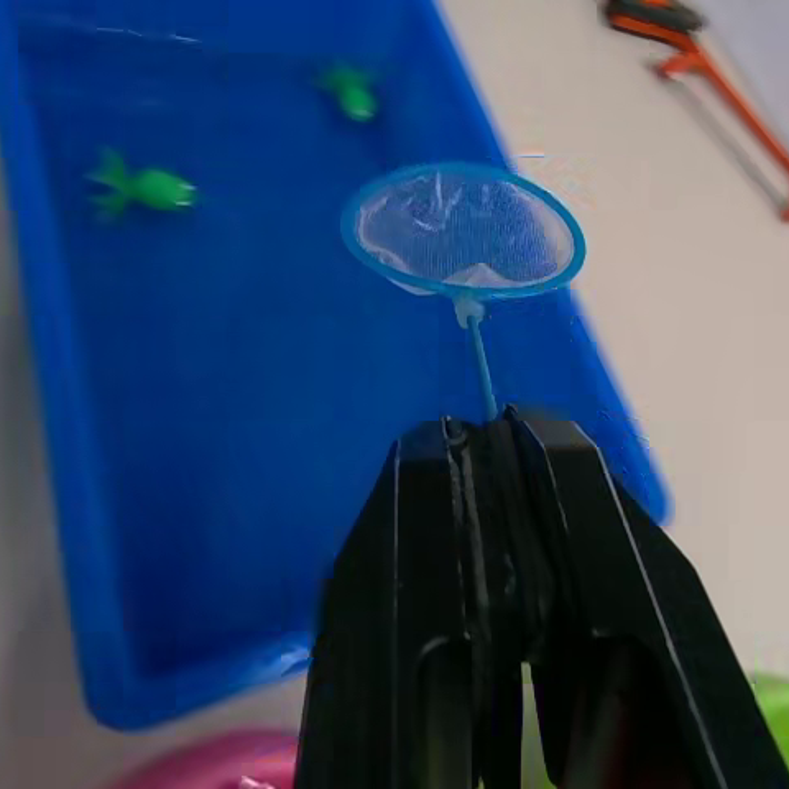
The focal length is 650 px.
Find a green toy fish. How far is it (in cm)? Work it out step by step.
Pixel: (160, 189)
Endpoints: (89, 176), (175, 210)
Size in the image = √((175 - 89)² + (210 - 176)²) = 92 px
Real size ≈ 3.6 cm
Distance from the camera = focal length · real size / size in the image = 650 · 3.6 / 92 = 25.4 cm
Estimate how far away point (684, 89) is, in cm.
56.9
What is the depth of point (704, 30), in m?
0.646
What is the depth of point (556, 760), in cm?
6.3
